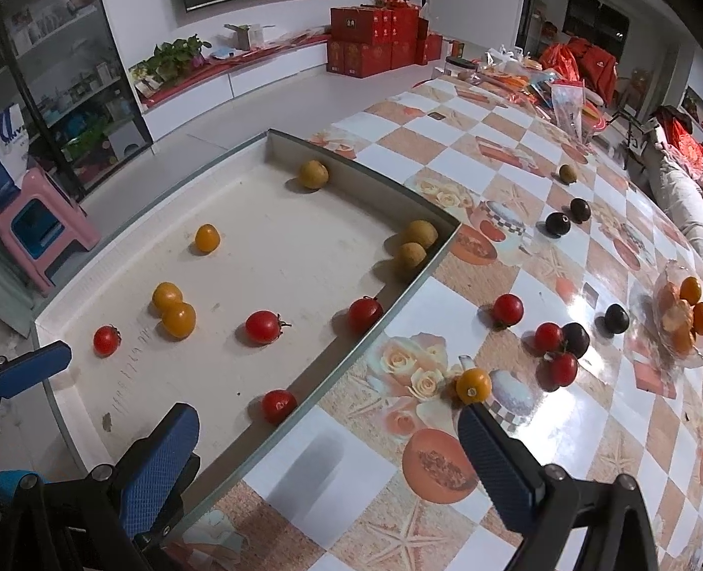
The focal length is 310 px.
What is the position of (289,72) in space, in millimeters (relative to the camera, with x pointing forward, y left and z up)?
(1680, 374, 1442)

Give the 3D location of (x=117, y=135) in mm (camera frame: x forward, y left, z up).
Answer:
(1075, 1126, 795)

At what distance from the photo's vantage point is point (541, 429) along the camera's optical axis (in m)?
0.16

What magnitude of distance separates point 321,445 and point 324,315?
0.08 metres

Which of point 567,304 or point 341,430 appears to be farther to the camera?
point 567,304

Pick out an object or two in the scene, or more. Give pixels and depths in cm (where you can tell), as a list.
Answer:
- shallow white tray [426, 272]: 19.3 cm
- clear glass bowl [696, 359]

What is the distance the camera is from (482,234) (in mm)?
251

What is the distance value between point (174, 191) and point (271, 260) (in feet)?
0.37

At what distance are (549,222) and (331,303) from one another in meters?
0.23

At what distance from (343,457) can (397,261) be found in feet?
0.42

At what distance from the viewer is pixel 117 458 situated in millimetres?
129

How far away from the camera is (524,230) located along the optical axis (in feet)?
0.85

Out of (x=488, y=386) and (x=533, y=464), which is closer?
(x=533, y=464)

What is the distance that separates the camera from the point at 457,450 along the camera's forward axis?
0.512 ft

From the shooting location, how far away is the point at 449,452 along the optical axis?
0.15 metres

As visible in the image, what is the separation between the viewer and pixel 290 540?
0.12 metres

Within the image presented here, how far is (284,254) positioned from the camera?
0.22m

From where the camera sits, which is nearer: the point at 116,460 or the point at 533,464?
the point at 533,464
